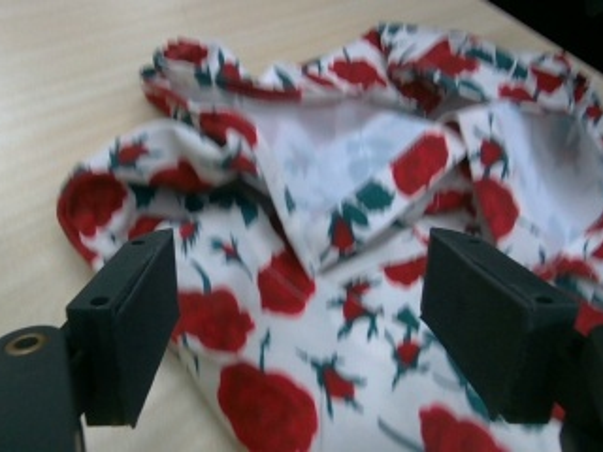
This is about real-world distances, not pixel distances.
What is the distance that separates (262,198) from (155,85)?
3.52 inches

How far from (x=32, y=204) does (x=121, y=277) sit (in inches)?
5.03

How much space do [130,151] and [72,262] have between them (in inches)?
2.00

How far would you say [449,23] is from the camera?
1.189 feet

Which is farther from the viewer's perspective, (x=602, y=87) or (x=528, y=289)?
(x=602, y=87)

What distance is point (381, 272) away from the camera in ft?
0.596

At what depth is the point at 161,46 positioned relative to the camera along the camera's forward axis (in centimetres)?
24.7

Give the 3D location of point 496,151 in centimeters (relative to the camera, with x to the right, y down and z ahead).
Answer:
(9.2, -3.5, 20.1)

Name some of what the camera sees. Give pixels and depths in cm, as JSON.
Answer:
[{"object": "cloth", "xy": [276, 283], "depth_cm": 16.2}]

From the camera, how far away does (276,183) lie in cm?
16.2

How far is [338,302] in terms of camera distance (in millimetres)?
164

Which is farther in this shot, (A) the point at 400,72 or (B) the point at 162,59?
(A) the point at 400,72

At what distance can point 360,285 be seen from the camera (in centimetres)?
17.4

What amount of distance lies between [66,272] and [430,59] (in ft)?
0.731

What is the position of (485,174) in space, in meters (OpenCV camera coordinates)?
(0.084, -0.024, 0.195)

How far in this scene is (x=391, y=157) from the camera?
0.636ft

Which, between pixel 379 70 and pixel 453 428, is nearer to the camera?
pixel 453 428

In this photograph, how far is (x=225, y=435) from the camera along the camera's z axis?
140mm
